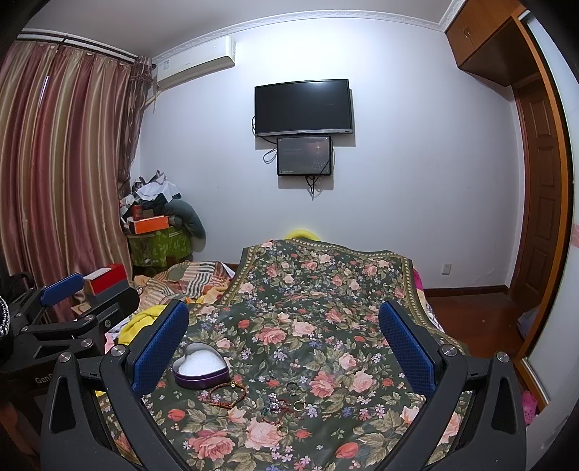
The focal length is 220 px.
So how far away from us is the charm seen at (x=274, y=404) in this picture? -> Somewhere near 29 cm.
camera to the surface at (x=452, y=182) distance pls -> Around 133 cm.
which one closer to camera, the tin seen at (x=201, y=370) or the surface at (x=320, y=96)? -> I'd say the tin seen at (x=201, y=370).
